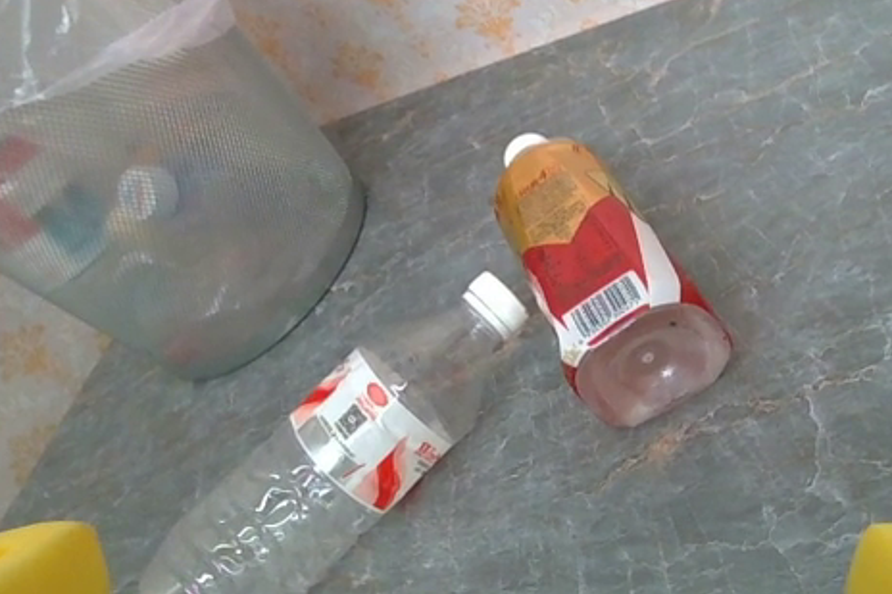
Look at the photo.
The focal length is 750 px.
Q1. Which one, the red-white label at (362, 437) or the red-labelled bottle at (644, 341), is not the rightmost of the two?
A1. the red-white label

Q2. To close up the packing gap between the gripper and the red-white label at (362, 437), which direction should the red-white label at (362, 437) be pushed, as seen from the camera, left or right?
A2. right

Q3. Is the gripper's left side, from the camera's view, the side facing the red-labelled bottle at (644, 341)?
A3. no

Q4. Plotting raw top-origin pixel (x, y) centers on a standard y-up chart, which point sits nearer the chart's top, the red-labelled bottle at (644, 341) or the red-white label at (362, 437)?
A4. the red-white label

